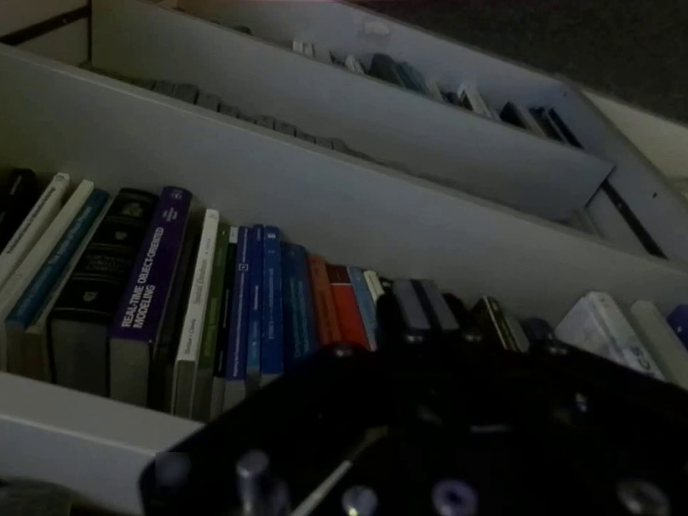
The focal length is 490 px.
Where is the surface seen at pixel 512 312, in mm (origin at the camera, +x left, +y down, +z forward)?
(-230, 74, 683)

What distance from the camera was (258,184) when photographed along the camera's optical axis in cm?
59.5

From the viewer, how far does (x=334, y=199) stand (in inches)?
23.69

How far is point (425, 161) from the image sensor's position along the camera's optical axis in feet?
3.018

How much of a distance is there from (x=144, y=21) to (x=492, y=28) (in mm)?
819

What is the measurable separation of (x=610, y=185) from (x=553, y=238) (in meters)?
0.384

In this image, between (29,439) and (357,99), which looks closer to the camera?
(29,439)

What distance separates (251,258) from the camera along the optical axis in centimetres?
57.9

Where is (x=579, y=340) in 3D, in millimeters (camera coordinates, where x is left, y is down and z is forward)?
(-301, 105, 642)

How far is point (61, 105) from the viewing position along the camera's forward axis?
548 millimetres

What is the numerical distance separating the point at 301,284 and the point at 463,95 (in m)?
0.789

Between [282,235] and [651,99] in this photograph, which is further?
[651,99]

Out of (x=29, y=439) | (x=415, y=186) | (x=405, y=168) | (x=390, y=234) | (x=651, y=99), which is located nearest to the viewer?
(x=29, y=439)

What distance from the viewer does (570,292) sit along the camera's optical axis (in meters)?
0.658

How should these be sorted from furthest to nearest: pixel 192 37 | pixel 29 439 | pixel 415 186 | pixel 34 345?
pixel 192 37, pixel 415 186, pixel 34 345, pixel 29 439

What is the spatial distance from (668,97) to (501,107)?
17.29 inches

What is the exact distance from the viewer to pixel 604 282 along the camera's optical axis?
64.6cm

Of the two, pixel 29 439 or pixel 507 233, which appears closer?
pixel 29 439

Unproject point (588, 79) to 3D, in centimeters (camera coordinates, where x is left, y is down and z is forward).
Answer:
(-61.5, -45.2, 126.7)

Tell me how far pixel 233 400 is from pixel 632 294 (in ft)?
1.717

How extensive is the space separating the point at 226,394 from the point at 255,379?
3.0 cm

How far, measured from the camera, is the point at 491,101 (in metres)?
1.223

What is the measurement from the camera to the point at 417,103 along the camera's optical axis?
86.0 centimetres
